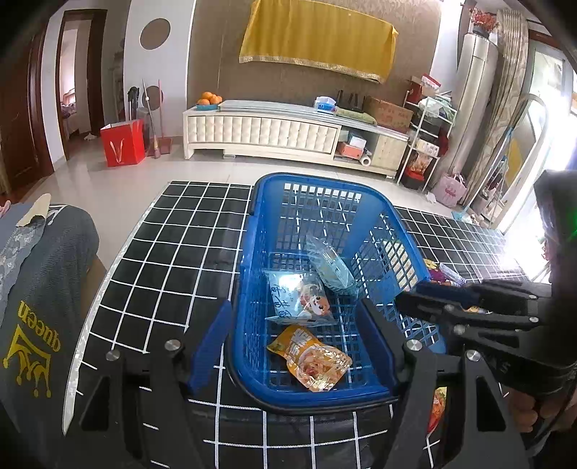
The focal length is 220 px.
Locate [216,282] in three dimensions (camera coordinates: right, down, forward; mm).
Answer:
(-106, 58, 299)

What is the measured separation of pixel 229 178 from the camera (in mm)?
1359

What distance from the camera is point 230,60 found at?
127.2cm

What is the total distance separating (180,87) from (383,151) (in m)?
1.774

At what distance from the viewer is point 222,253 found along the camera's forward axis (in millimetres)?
340

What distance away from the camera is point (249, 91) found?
147.7 cm

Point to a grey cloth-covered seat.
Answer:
(40, 289)

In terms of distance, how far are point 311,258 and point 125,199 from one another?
136.5 cm

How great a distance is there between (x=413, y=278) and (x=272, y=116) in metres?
1.479

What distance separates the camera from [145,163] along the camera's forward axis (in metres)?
1.412

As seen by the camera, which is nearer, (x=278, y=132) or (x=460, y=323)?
(x=460, y=323)

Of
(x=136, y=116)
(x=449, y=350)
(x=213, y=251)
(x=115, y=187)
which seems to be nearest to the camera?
(x=449, y=350)

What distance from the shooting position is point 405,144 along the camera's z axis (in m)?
1.501

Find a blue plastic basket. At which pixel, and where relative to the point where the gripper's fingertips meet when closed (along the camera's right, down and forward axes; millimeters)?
(382, 231), offset (123, -49, 149)

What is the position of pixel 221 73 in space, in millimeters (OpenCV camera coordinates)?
(-564, -1364, 1347)

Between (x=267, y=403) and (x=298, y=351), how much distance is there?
14.3cm

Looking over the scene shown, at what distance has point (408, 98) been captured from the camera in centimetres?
144.3

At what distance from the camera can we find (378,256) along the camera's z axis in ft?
0.921

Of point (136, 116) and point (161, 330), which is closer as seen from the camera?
point (161, 330)
